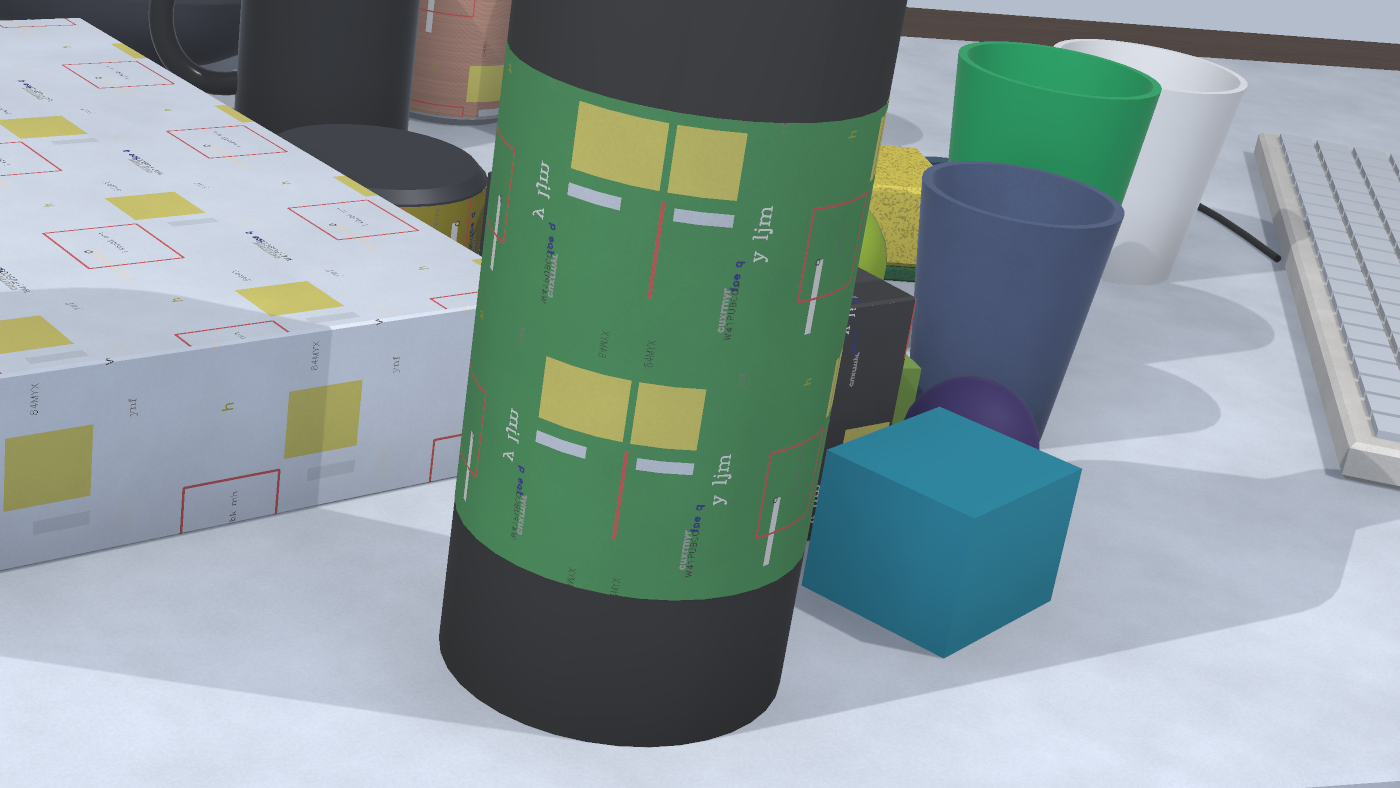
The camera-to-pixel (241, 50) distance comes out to 87.8 centimetres.
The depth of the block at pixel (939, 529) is 56.0 centimetres.
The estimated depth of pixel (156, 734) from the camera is 48.1 centimetres.
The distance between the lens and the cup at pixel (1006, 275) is 67.1 centimetres.
